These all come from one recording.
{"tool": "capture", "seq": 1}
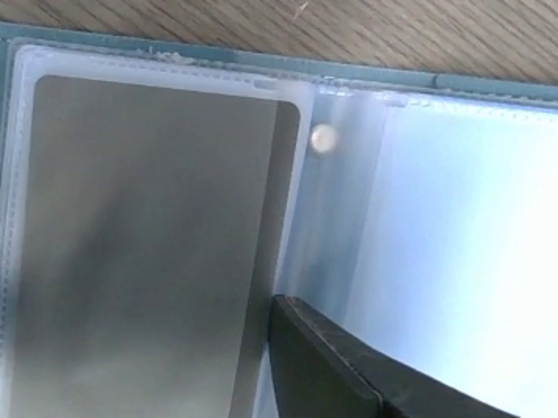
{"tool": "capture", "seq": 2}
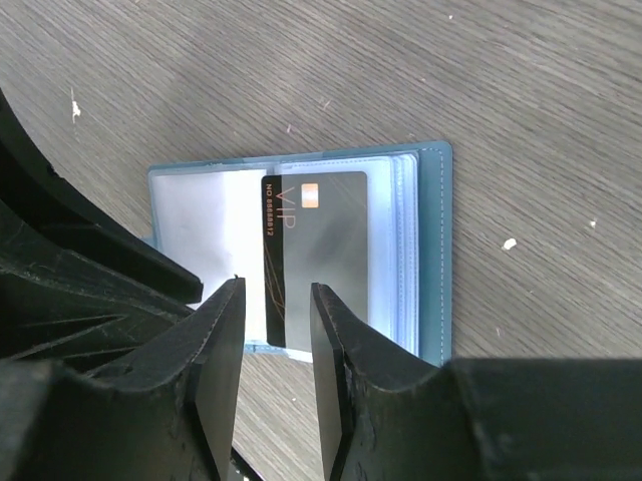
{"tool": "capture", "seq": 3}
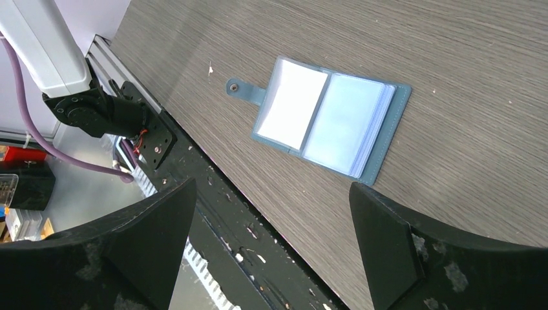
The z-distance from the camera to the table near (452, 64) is 0.25 m.
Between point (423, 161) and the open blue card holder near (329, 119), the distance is 0.10 m.
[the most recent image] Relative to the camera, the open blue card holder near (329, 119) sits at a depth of 0.29 m.
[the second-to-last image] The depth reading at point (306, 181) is 0.20 m.
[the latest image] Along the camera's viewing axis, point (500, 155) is 0.22 m out.
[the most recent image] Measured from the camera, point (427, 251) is 0.07 m away.
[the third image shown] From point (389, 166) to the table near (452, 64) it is 0.11 m.
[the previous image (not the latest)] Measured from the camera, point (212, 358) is 0.08 m away.
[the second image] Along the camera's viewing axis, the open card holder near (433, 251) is 0.19 m out.
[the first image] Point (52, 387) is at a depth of 0.14 m.
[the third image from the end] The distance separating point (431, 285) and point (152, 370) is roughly 0.06 m.
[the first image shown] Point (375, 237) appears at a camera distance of 0.15 m.
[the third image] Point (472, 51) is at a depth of 0.24 m.
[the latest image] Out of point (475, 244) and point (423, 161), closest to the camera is point (475, 244).
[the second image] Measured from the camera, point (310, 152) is 0.21 m away.
